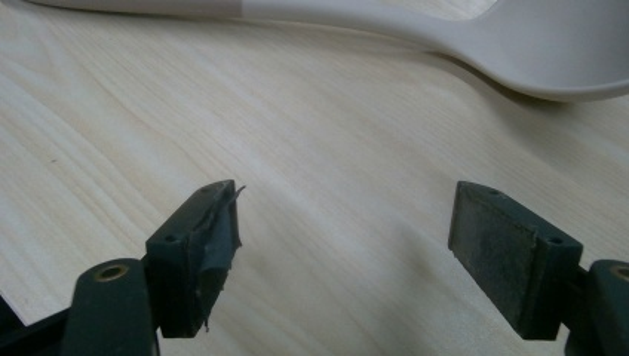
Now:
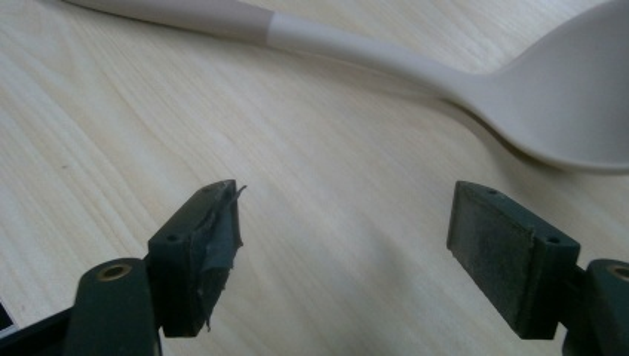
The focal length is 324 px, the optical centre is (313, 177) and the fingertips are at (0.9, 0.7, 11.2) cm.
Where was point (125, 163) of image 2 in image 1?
[114, 150]
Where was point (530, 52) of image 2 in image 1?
out of view
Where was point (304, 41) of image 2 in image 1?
[280, 11]
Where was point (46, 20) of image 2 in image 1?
[21, 24]
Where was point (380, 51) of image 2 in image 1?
[358, 10]
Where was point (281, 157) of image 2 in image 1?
[271, 127]
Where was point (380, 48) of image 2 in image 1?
[358, 7]
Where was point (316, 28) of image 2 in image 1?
out of view
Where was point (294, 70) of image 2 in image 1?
[274, 41]
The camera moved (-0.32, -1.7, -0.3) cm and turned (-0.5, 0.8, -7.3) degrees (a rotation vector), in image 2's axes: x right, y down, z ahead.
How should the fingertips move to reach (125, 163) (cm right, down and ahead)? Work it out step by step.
Same point in image 1: (114, 150)
Lens distortion: small
With the camera's turn undone = (114, 150) rotated by (0.5, -0.8, 7.3) degrees = (113, 121)
Shift in y = 121 − 163 = -42 px
Pixels from centre = 121 − 177 = -56 px
Depth = (focal length × move down − pixels from centre × move ahead) ÷ shift = (324 × (-1.7) − (-56) × (-0.3)) ÷ (-42) = (-550.8 − 16.8) ÷ (-42) = -567.6 ÷ (-42) = 13.5 cm
Right of the camera = (x − centre x) × depth ÷ focal length = (125 − 313) × 13.5 ÷ 324 = -7.8 cm
Down from the camera = (y − centre y) × depth ÷ focal length = (163 − 177) × 13.5 ÷ 324 = -0.6 cm
From the fingertips = (right, down, depth) − fingertips = (-7.8, -0.6, 13.5) − (0.9, 0.7, 11.2) = (-8.7, -1.3, 2.3) cm
Between the fingers? no
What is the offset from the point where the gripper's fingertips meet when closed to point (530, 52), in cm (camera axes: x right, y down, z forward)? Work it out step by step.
Same point in image 1: out of view, so can't triangulate
Estimated depth ≈ 17.0 cm
Right of the camera ≈ 11.5 cm
Down from the camera ≈ -6.7 cm
From the fingertips = (right, down, depth) − fingertips = (11.5, -6.7, 17.0) − (0.9, 0.7, 11.2) = (10.6, -7.4, 5.8) cm
Between the fingers? no
